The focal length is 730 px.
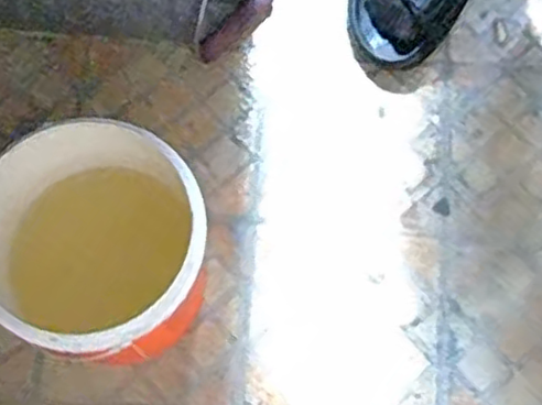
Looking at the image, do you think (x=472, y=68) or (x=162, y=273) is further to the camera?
(x=472, y=68)

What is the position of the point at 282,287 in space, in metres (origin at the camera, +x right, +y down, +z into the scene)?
(0.012, 0.090, 0.762)

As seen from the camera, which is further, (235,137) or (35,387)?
(235,137)

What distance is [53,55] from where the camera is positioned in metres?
0.813

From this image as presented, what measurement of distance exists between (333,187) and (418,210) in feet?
0.310

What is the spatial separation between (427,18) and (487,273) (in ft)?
0.927

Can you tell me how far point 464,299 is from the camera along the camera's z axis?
756 millimetres

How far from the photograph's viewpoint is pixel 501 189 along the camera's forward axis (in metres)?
0.799

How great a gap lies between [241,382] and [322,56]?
0.379m

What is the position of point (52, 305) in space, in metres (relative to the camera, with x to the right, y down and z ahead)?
(-0.218, 0.103, 0.716)

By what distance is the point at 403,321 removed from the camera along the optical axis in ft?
2.478

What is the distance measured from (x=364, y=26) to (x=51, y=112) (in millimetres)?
361

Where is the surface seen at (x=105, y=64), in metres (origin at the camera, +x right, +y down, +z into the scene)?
(-0.186, -0.155, 0.818)

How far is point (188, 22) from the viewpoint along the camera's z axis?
769mm

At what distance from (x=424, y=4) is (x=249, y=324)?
38.7cm

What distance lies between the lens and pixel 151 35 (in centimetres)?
80.7

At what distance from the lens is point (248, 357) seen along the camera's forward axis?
0.734m

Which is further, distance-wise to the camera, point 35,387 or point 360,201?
point 360,201

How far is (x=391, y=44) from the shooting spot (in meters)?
0.808

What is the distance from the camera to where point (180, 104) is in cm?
80.8

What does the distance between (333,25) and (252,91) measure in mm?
125
